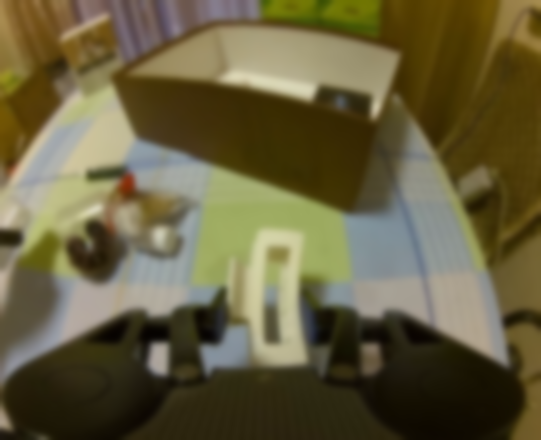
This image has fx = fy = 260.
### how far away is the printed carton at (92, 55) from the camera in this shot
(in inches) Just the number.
16.7

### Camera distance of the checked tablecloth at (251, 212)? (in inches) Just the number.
10.8

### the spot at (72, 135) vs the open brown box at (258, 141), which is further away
spot at (72, 135)

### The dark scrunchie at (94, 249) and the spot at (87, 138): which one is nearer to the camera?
dark scrunchie at (94, 249)

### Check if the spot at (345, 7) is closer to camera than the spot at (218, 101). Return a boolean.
False

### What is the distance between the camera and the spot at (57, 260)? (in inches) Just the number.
9.7

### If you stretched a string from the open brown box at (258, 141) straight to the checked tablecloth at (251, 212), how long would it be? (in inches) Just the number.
2.9

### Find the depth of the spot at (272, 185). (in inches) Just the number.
11.6

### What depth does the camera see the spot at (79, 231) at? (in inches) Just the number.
9.7

